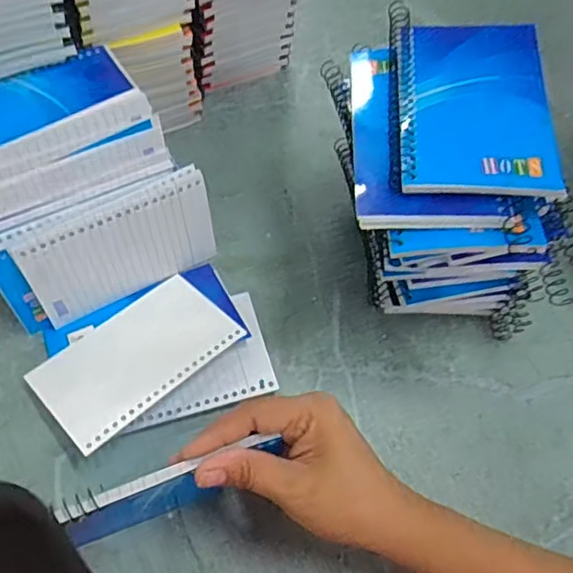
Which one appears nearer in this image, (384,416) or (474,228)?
(474,228)

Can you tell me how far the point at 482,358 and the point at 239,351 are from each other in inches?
6.76

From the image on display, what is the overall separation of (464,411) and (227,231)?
0.220m

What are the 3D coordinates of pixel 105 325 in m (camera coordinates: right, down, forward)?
(-0.129, 0.028, 0.408)

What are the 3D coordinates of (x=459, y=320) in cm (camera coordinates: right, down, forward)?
(12.6, 2.5, 42.9)

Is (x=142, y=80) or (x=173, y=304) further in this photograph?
(x=142, y=80)

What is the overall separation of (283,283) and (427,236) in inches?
6.10

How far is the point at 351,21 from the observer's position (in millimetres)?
611

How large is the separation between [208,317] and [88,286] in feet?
0.282

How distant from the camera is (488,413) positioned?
0.397 meters

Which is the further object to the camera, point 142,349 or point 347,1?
point 347,1

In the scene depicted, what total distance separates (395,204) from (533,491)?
209mm

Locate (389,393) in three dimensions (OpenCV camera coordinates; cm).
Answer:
(7.0, 7.3, 39.9)

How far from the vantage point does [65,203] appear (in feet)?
1.208

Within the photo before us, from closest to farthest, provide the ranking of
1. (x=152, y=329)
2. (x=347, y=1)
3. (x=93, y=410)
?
(x=93, y=410), (x=152, y=329), (x=347, y=1)

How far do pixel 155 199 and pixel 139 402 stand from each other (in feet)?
0.436

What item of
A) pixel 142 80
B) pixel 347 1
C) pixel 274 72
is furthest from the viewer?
pixel 347 1

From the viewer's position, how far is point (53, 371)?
0.380 metres

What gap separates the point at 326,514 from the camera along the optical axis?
289 millimetres

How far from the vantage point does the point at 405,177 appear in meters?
0.307

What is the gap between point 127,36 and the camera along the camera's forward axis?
0.437 m

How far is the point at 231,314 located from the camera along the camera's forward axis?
412 millimetres

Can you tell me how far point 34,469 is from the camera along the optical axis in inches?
14.10
